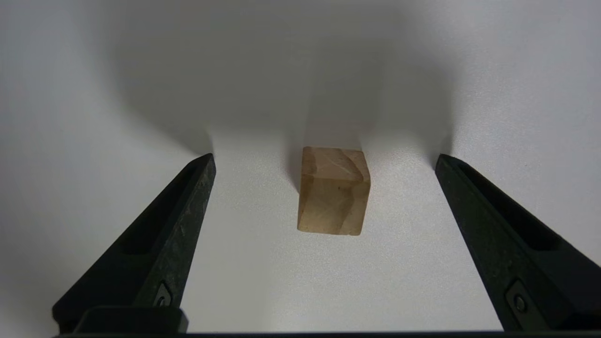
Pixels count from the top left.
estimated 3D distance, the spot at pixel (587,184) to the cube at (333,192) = 11.8cm
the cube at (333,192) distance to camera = 11.0cm
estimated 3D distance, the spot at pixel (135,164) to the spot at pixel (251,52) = 7.6cm
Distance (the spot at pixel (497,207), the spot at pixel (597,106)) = 7.1cm
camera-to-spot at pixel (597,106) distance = 11.7cm
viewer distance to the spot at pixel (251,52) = 11.4cm
